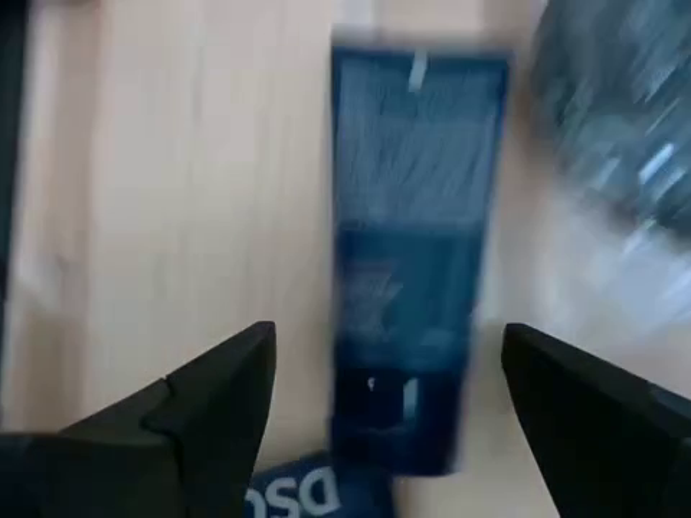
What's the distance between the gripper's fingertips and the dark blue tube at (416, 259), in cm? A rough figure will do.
Approx. 2 cm
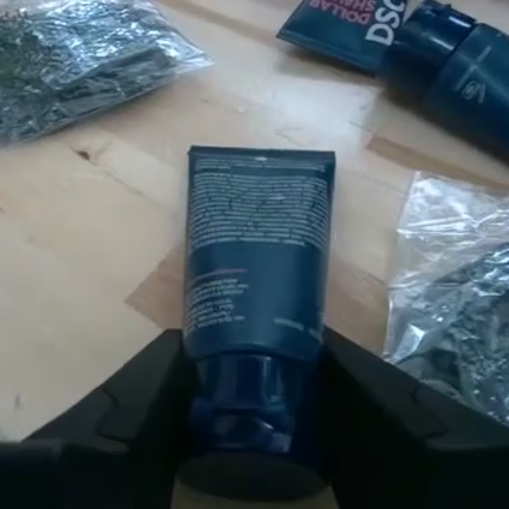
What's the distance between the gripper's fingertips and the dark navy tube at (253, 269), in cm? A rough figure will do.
Approx. 2 cm
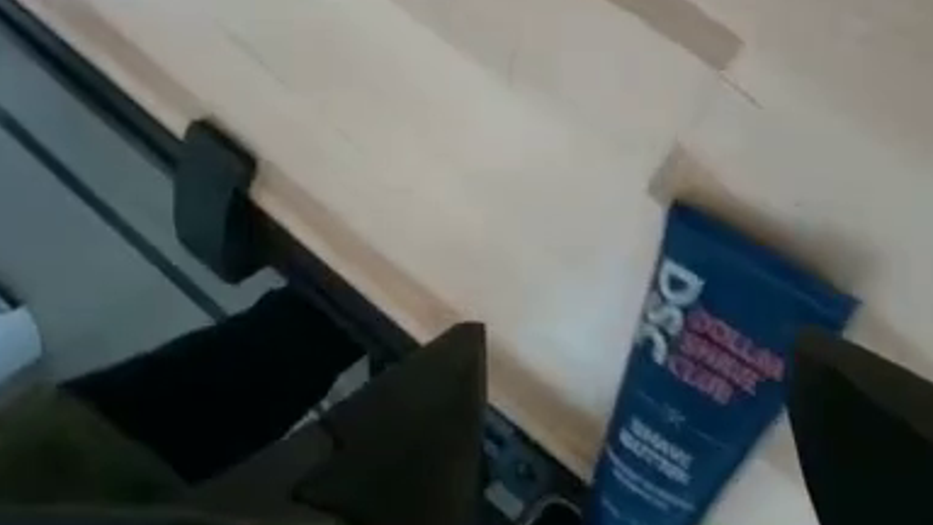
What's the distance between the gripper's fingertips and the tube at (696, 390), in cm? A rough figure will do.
Approx. 8 cm
